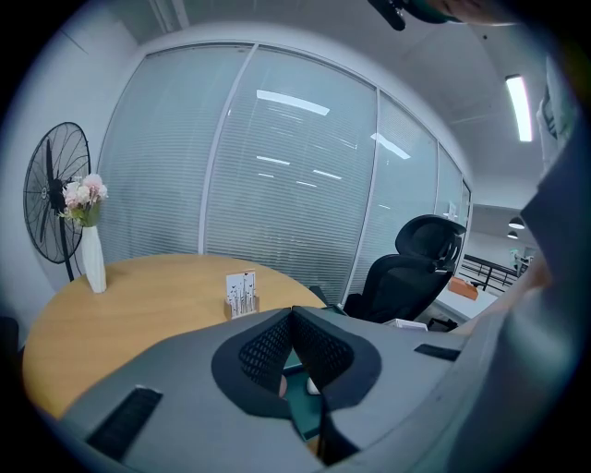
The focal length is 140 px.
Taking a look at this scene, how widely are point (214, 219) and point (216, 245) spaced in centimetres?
16.0

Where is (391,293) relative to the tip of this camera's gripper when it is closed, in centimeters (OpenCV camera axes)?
(33.0, 14.9, 30.9)

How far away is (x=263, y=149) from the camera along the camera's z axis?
0.764m

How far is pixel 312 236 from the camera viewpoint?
955mm

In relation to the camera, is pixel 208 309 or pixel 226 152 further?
pixel 226 152

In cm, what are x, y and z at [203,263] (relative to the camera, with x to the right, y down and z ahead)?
(-48.7, 14.3, 64.3)

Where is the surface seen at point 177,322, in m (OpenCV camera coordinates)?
(-0.319, 0.232, 0.269)

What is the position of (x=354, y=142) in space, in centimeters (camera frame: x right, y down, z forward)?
(44.0, -72.1, 90.9)

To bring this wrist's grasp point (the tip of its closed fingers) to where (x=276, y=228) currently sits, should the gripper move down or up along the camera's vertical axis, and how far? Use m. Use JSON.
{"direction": "up", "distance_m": 0.103}

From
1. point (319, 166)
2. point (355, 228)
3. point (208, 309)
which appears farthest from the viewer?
point (355, 228)

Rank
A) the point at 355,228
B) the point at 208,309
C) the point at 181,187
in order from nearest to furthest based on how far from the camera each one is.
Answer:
the point at 208,309 < the point at 181,187 < the point at 355,228

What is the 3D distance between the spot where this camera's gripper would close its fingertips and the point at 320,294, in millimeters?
805

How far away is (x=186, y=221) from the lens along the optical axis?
70.8 cm

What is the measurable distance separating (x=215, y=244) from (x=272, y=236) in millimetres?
364

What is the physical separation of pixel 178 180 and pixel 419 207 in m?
2.138

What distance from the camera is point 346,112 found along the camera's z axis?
0.847m

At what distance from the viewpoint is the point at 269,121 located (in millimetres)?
733

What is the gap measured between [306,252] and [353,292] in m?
0.634

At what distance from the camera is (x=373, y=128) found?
3.052 ft

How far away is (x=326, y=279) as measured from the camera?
3.460ft

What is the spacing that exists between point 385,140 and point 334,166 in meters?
0.642

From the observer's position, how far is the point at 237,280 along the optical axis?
1.219 feet

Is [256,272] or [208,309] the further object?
[256,272]

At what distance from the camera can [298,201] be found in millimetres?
885

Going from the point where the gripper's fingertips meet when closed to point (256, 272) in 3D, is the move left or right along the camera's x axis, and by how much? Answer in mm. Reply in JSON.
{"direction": "left", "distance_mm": 219}

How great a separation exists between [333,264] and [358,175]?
713mm
